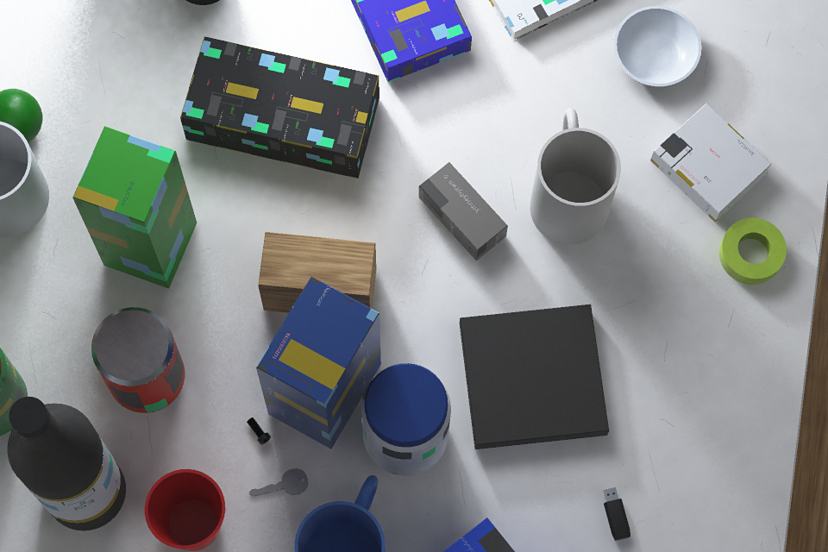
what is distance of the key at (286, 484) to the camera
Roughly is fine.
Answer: roughly 184 centimetres
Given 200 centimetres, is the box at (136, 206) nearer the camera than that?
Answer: yes
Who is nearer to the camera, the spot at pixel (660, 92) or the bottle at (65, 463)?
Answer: the bottle at (65, 463)
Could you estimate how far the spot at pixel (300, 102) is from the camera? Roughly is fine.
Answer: roughly 190 centimetres
